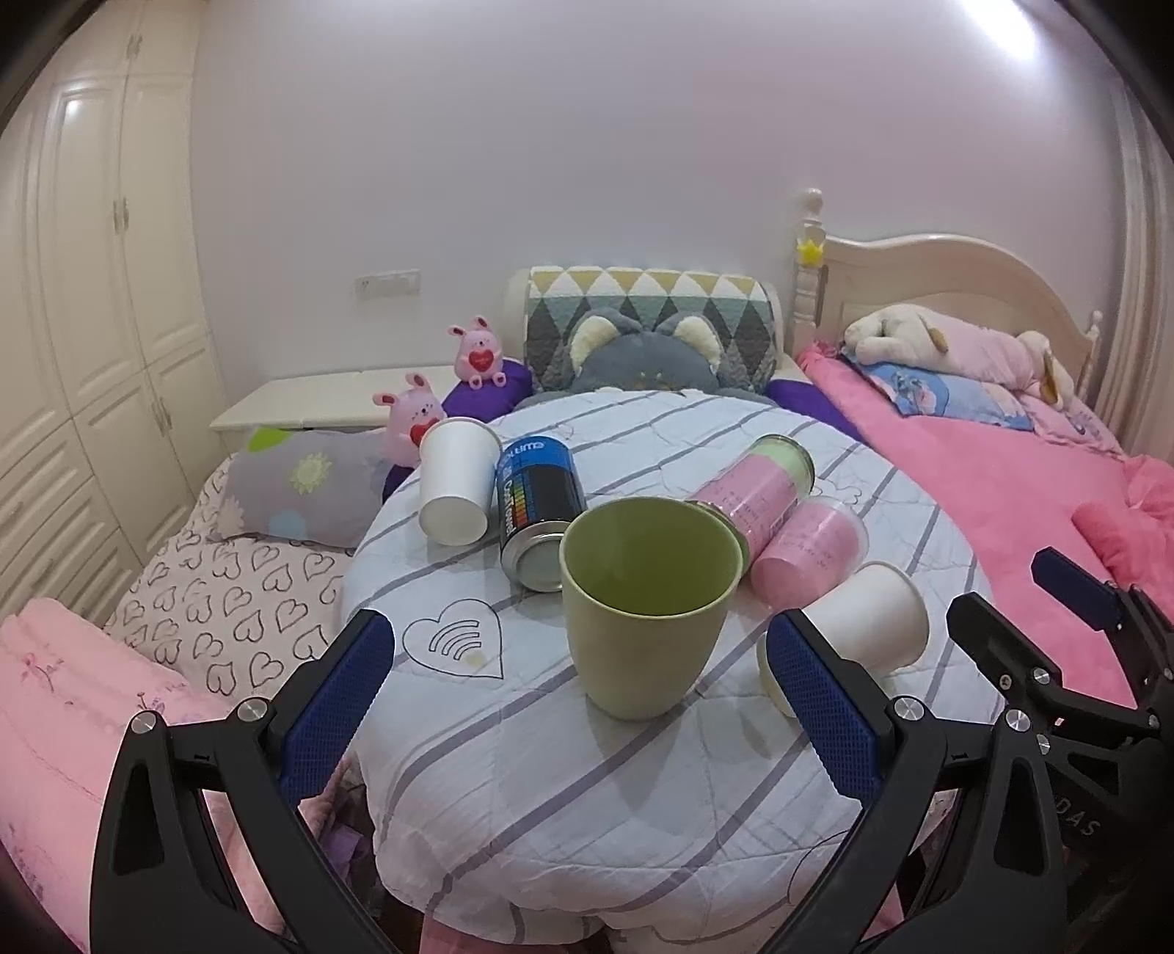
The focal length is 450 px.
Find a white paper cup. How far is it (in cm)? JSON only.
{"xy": [458, 448], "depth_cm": 34.7}
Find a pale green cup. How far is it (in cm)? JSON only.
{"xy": [650, 568], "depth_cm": 22.9}
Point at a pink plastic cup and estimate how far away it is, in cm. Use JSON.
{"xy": [821, 544], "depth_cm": 25.6}
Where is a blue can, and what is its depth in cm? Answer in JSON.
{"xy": [540, 492], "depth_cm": 29.8}
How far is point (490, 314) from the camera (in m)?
1.319
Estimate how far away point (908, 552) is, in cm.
31.2
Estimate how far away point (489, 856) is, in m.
0.163
